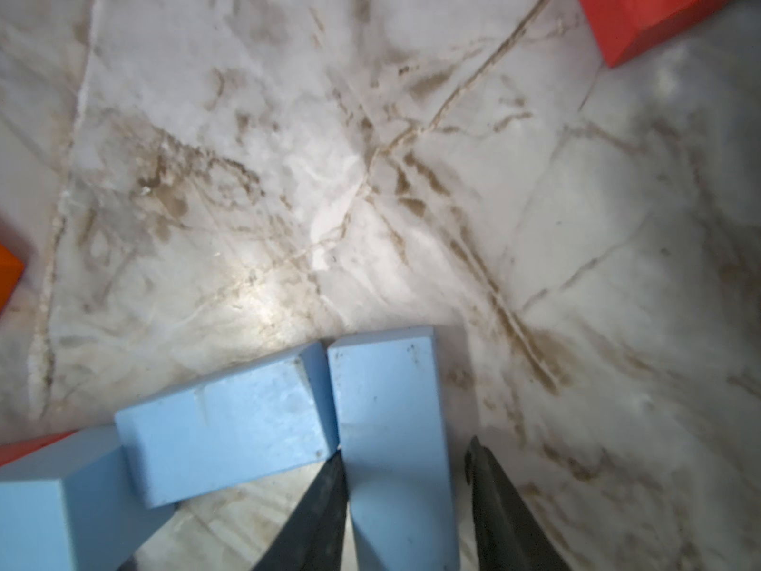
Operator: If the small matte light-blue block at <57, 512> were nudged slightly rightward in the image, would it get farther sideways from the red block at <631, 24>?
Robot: no
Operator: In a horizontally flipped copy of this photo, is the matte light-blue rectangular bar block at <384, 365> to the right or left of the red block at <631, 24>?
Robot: right
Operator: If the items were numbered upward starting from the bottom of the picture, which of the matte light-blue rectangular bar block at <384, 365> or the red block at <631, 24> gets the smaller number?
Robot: the matte light-blue rectangular bar block
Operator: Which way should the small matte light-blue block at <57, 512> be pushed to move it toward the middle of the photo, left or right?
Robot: right
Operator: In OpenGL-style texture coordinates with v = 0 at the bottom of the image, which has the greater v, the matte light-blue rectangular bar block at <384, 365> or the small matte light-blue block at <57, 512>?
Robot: the matte light-blue rectangular bar block
